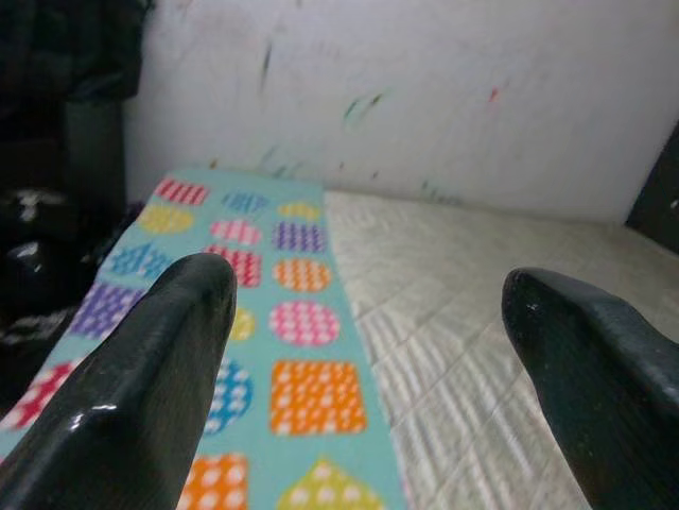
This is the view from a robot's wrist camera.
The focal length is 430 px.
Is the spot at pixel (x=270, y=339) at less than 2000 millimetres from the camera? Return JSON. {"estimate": true}
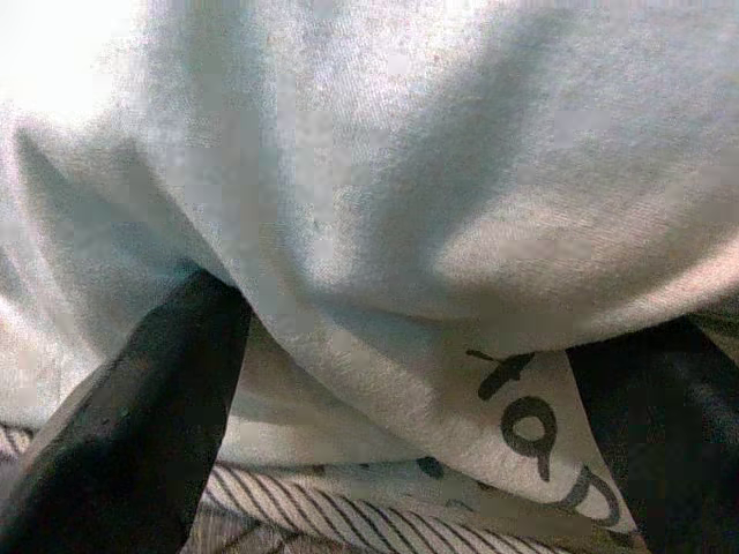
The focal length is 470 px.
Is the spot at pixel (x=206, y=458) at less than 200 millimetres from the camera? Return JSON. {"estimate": true}
